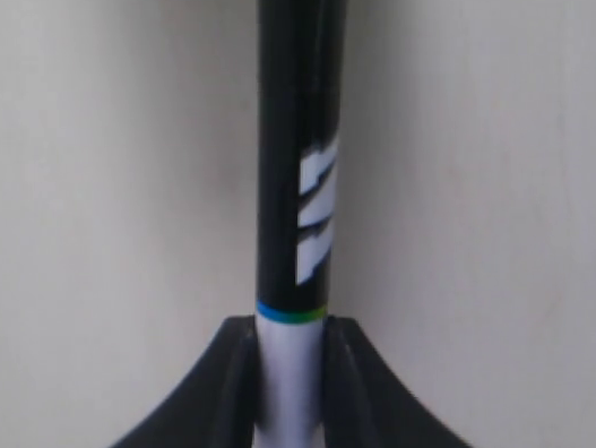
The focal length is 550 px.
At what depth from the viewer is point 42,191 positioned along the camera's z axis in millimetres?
154

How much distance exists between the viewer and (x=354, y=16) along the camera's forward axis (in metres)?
0.119

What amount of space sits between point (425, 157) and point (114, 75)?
0.259 feet

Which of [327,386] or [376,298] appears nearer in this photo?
[327,386]

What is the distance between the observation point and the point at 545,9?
0.360ft

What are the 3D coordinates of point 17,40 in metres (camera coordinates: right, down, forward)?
(-0.072, -0.047, 0.143)

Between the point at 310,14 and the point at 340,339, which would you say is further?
the point at 340,339

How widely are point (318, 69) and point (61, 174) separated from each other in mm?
98

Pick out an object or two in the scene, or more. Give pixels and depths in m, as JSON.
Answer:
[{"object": "marker", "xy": [294, 135], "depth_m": 0.083}]

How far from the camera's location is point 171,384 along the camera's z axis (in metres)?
0.161

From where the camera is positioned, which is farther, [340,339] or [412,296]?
[412,296]

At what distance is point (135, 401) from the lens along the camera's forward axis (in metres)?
0.167

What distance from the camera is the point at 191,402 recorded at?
83 millimetres

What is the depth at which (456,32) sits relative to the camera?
0.377ft

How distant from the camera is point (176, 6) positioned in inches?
5.09

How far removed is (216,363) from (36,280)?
94 millimetres

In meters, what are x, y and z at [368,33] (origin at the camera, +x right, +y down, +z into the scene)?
(0.015, -0.041, 0.119)

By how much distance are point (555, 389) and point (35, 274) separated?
14.2 cm
